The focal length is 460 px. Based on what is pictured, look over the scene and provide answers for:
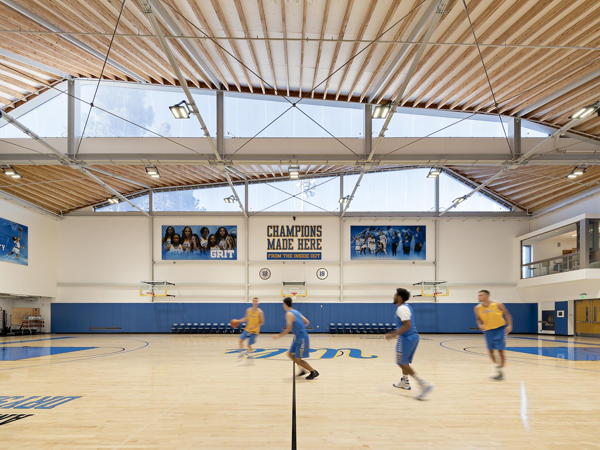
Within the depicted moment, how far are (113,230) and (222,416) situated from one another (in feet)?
81.8

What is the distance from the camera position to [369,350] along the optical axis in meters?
16.8

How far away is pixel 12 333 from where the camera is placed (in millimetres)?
25828

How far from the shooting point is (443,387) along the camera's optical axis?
28.4ft

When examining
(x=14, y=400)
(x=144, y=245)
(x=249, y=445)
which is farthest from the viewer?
(x=144, y=245)

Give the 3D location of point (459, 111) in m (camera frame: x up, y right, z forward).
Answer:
(4.51, 6.33, 18.75)

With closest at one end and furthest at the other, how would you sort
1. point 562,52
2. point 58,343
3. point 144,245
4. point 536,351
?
point 562,52, point 536,351, point 58,343, point 144,245

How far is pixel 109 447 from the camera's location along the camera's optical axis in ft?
16.1

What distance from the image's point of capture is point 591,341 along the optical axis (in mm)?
21433

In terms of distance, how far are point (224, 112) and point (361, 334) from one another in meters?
15.7

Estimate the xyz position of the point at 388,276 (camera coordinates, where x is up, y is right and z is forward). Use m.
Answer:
(-3.22, 5.44, 28.96)

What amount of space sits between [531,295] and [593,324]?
4.66 metres

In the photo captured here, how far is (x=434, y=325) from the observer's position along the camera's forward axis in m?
28.9

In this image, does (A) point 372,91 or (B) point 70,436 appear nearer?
(B) point 70,436

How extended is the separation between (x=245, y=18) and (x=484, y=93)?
9.29m

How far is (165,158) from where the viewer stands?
18.9 m

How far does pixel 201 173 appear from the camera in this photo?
2611 centimetres

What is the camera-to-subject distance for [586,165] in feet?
65.1

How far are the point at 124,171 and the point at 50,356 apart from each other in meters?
12.3

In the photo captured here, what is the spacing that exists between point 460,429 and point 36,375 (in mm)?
8628

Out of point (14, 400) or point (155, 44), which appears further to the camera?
point (155, 44)

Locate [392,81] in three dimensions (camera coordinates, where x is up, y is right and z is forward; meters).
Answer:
(5.08, 3.26, 16.54)
